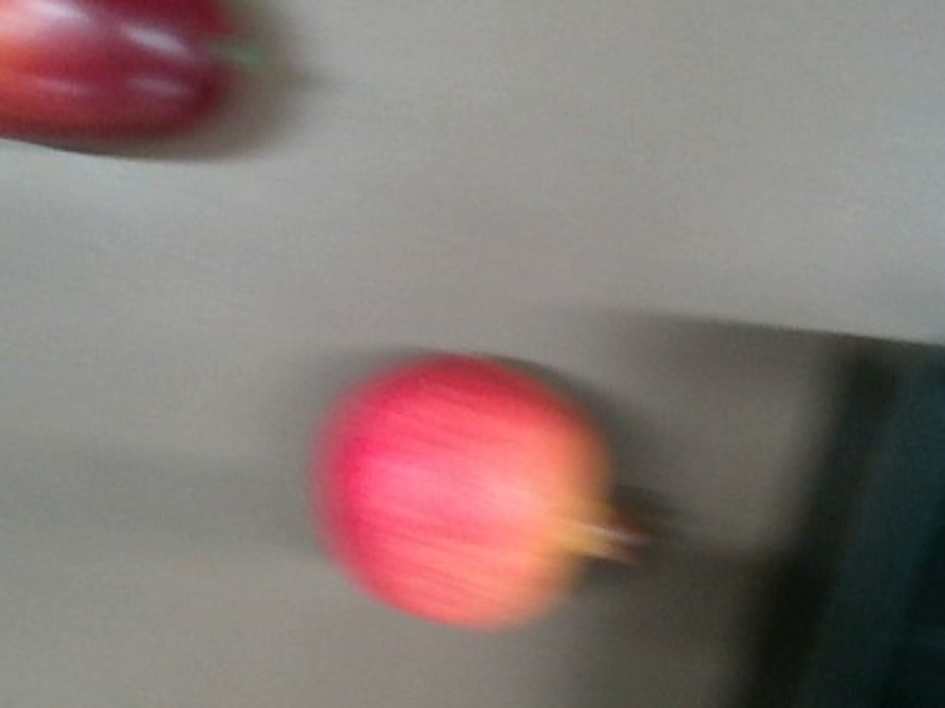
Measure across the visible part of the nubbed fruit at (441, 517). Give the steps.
Actual size: about 7.8 cm
Edge pixels: (360, 586), (575, 405)
Apparent size = sqrt((575 - 360)^2 + (586 - 405)^2) = 281 px
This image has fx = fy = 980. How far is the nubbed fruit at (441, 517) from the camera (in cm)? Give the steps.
Distance from the camera = focal length * actual size / apparent size = 980 * 7.8 / 281 = 27.2 cm
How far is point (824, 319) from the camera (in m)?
0.30
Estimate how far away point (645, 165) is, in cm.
30.1
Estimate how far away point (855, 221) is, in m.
0.30
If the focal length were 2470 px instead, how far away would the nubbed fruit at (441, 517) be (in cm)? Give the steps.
Distance from the camera = focal length * actual size / apparent size = 2470 * 7.8 / 281 = 68.6 cm
